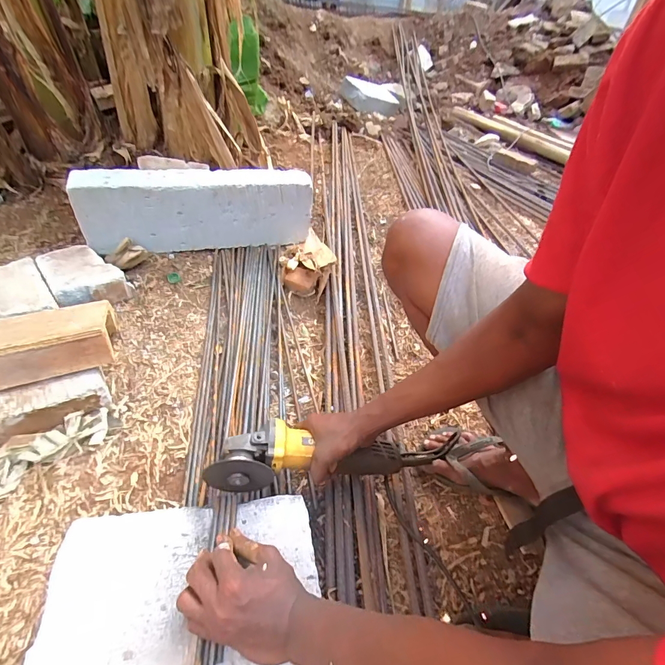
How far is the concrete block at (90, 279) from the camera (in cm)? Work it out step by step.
Edges: (35, 258), (132, 296)
True span: about 25.9 cm
Apparent span = sqrt((132 - 35)^2 + (296 - 258)^2) = 104 px
Focal length: about 370 px
Depth = focal length * true span / apparent span = 370 * 25.9 / 104 = 92.1 cm
